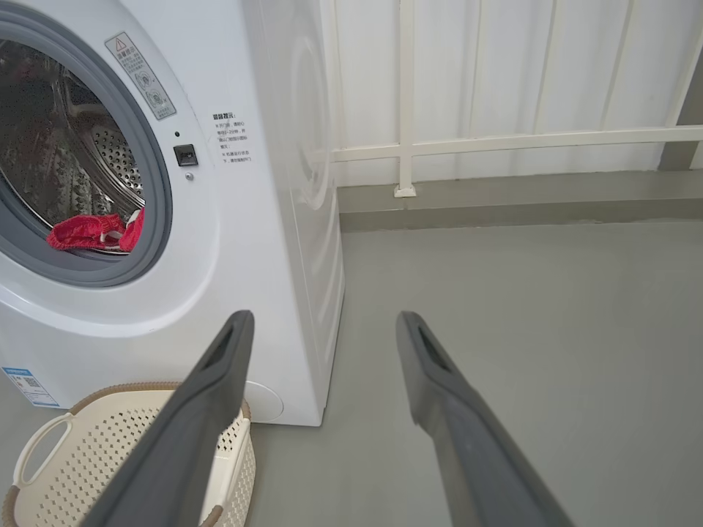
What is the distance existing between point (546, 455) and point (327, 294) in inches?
15.98

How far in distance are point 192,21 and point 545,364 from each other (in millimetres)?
733

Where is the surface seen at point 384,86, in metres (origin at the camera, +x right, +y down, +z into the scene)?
(0.100, -0.538, 1.104)

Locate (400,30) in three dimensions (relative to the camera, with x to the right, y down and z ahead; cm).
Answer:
(13.5, -64.2, 99.5)

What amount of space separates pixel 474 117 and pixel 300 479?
107.5 centimetres

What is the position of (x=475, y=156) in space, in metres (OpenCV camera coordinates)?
(0.421, -0.367, 1.277)

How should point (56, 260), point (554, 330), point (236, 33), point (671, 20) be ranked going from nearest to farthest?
point (236, 33) < point (56, 260) < point (554, 330) < point (671, 20)

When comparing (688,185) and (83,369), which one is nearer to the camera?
(83,369)

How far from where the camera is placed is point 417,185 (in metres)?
1.297

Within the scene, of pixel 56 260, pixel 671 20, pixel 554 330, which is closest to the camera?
pixel 56 260

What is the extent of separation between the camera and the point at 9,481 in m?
0.529

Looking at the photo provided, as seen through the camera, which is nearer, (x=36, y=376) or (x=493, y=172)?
(x=36, y=376)

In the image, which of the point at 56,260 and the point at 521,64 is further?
the point at 521,64

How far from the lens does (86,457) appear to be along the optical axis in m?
0.492

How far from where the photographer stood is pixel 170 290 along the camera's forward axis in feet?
1.532

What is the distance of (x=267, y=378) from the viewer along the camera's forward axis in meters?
0.519

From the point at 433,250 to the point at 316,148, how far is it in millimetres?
581

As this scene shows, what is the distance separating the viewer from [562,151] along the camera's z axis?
1256 mm

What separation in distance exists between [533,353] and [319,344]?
1.348 ft

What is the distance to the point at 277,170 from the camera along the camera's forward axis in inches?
14.52

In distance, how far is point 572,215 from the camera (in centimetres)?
109.9

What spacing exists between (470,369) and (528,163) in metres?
0.892

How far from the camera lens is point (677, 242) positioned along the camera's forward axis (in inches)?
38.04
